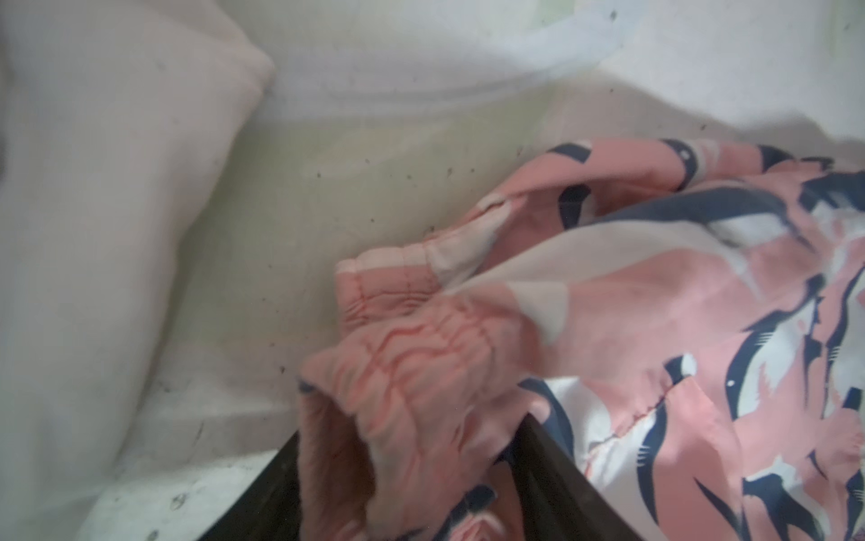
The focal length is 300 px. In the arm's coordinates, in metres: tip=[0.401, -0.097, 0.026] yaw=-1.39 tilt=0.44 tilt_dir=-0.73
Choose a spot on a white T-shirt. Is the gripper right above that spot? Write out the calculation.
White T-shirt: pixel (93, 235)
Going straight down, the gripper lands at: (403, 403)
Offset right in the picture ≈ -0.064 m
Offset up in the picture ≈ 0.062 m
Picture right, in the arm's axes = (cos(yaw), sin(yaw)) = (cos(-1.39), sin(-1.39)) = (0.180, -0.984)
Picture up, in the arm's axes = (-sin(yaw), cos(yaw)) = (0.984, 0.180)
Move = offset right * picture right + offset up * picture up = -0.064 * (0.180, -0.984) + 0.062 * (0.984, 0.180) = (0.049, 0.074) m
New position = tip + move = (0.401, -0.097) + (0.049, 0.074) = (0.450, -0.023) m
Length of the move = sqrt(0.049^2 + 0.074^2) = 0.089 m
Lined up (within 0.02 m)? 0.089 >= 0.02, so no
